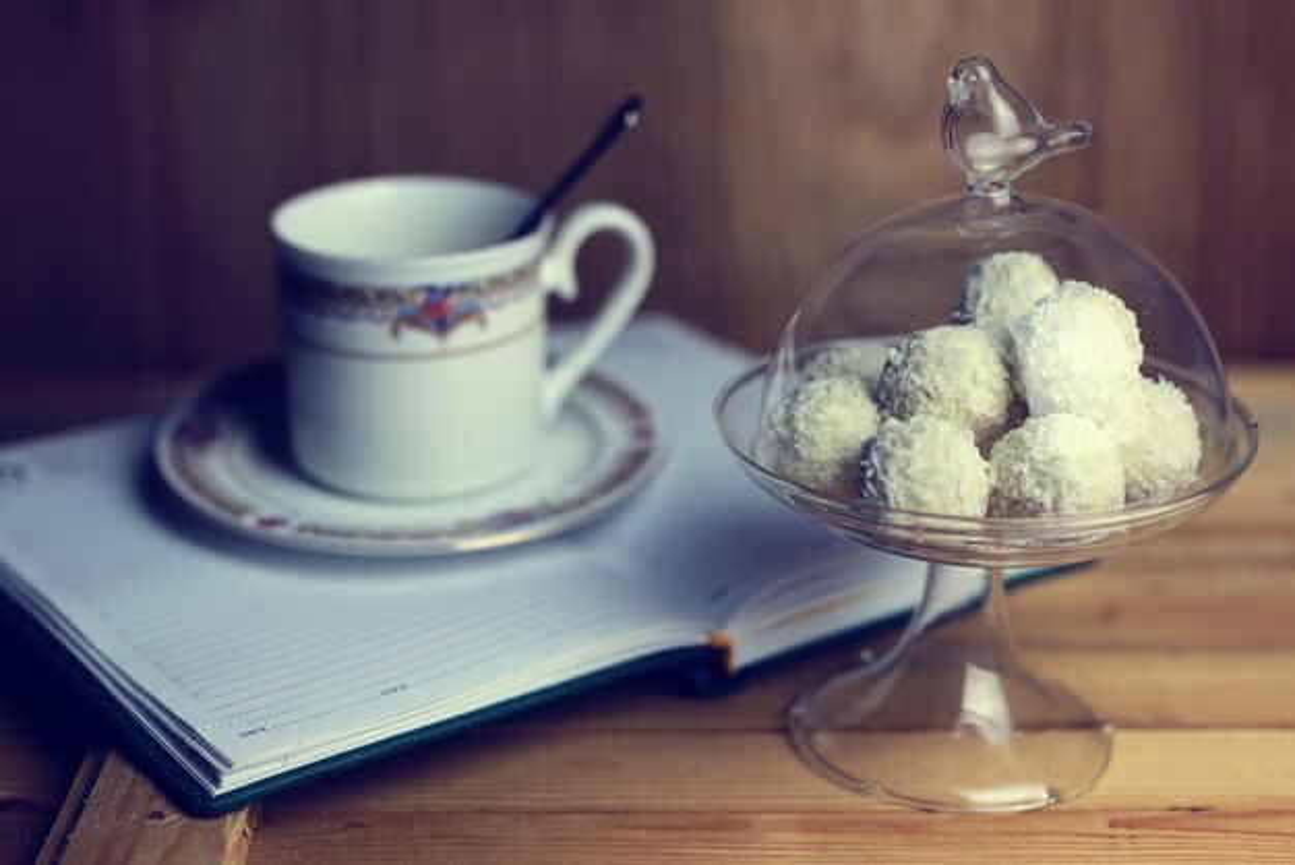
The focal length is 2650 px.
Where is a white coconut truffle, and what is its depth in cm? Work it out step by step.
Pixel: (948, 379)
Opposite edges: (884, 369), (1012, 390)
Size in the image = √((1012 - 884)² + (390 - 369)²) = 130 px
True size ≈ 3.1 cm
Depth = focal length · true size / size in the image = 2650 · 3.1 / 130 = 63.2 cm
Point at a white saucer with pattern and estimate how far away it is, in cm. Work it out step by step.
Pixel: (327, 520)
Opposite edges: (158, 466), (650, 474)
Size in the image = √((650 - 158)² + (474 - 466)²) = 492 px
True size ≈ 14.1 cm
Depth = focal length · true size / size in the image = 2650 · 14.1 / 492 = 75.9 cm
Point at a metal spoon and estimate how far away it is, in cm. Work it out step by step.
Pixel: (582, 164)
Opposite edges: (514, 239), (640, 98)
Size in the image = √((640 - 514)² + (239 - 98)²) = 189 px
True size ≈ 5.3 cm
Depth = focal length · true size / size in the image = 2650 · 5.3 / 189 = 74.3 cm
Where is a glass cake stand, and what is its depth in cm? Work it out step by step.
Pixel: (960, 640)
Opposite edges: (861, 789), (1180, 379)
Size in the image = √((1180 - 861)² + (789 - 379)²) = 519 px
True size ≈ 13.2 cm
Depth = focal length · true size / size in the image = 2650 · 13.2 / 519 = 67.4 cm
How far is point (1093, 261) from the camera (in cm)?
66.2
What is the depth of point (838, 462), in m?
0.632
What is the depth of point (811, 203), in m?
0.915
